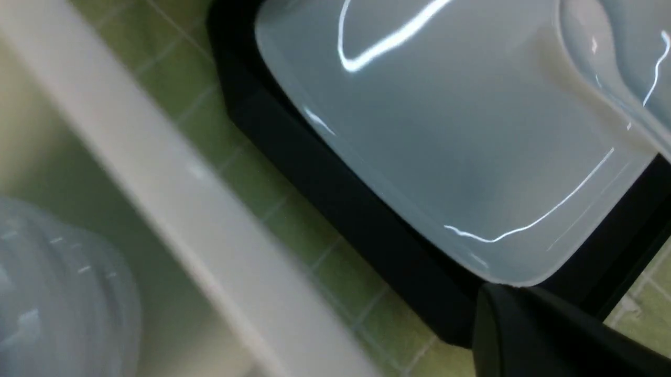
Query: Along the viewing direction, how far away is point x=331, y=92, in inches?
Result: Approximately 11.5 inches
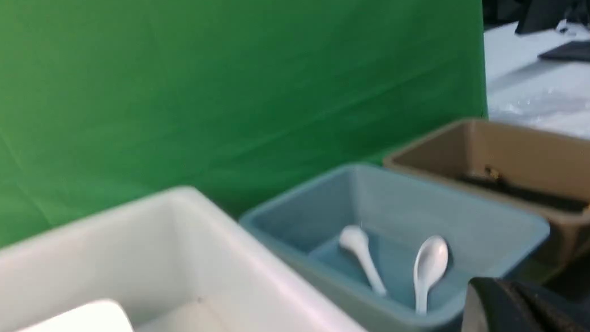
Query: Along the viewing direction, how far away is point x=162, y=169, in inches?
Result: Approximately 23.9 inches
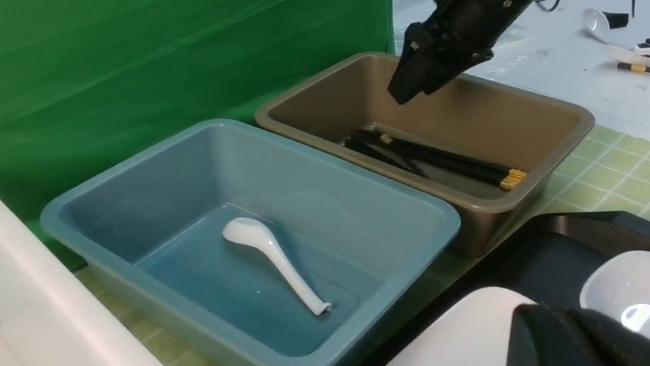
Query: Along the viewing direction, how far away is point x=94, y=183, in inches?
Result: Approximately 23.3 inches
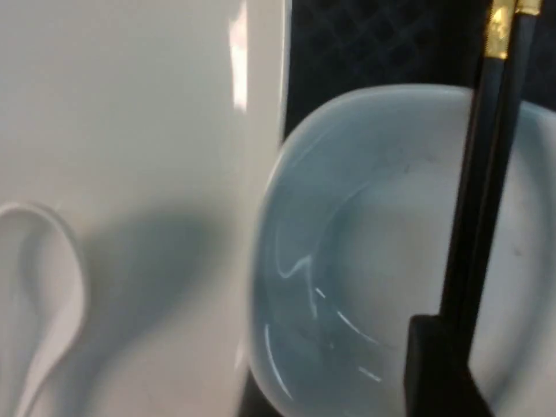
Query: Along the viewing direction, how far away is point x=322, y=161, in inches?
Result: Approximately 7.9 inches
